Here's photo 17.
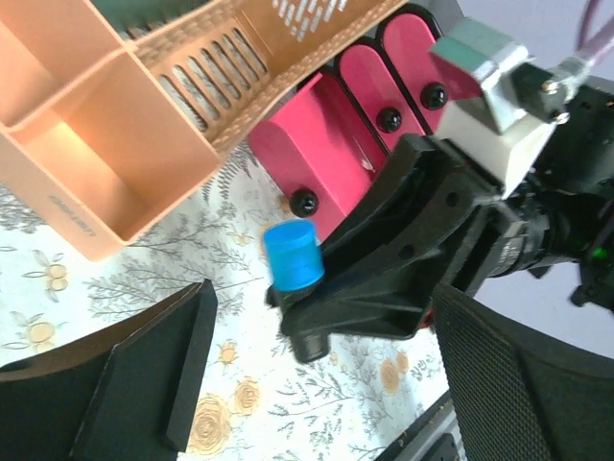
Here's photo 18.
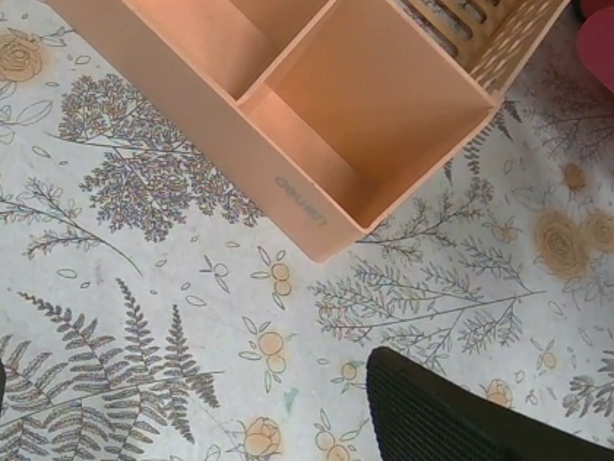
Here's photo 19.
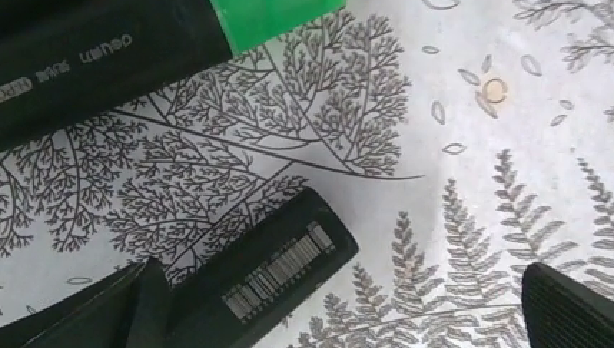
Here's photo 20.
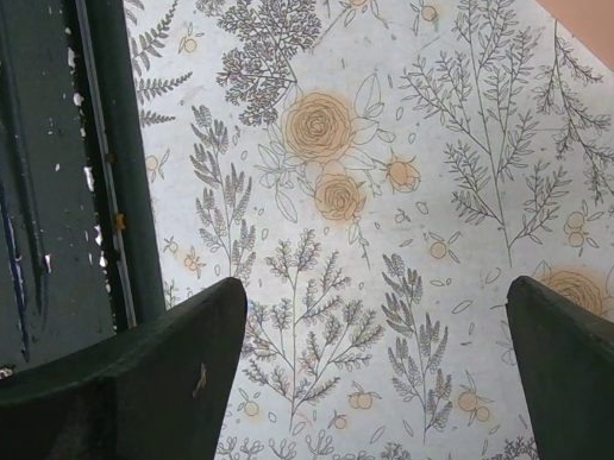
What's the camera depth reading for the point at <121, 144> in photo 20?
330 millimetres
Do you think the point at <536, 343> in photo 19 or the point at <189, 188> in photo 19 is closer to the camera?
the point at <536, 343> in photo 19
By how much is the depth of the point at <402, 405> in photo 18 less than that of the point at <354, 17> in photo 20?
160 millimetres
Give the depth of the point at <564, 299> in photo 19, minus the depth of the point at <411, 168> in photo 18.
-210 millimetres
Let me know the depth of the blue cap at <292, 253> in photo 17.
195 millimetres
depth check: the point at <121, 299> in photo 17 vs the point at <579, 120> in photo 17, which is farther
the point at <121, 299> in photo 17
